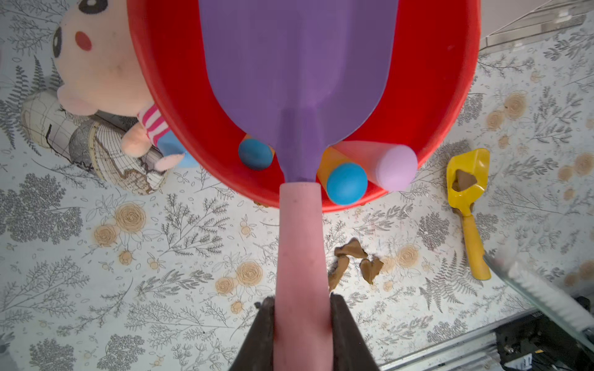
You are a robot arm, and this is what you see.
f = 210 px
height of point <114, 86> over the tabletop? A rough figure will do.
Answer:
Its height is 0.09m.
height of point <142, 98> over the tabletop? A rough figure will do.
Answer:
It's 0.08m up.
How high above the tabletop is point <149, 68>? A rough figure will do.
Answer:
It's 0.18m up.
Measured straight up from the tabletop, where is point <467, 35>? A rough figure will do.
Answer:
It's 0.18m up.
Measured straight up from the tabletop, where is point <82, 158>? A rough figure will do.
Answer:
It's 0.03m up.
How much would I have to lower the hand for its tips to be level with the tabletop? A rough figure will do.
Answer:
The tips are 0.22m up.
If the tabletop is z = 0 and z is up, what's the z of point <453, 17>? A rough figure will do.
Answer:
It's 0.17m up.
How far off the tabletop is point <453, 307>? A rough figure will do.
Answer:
It's 0.00m up.
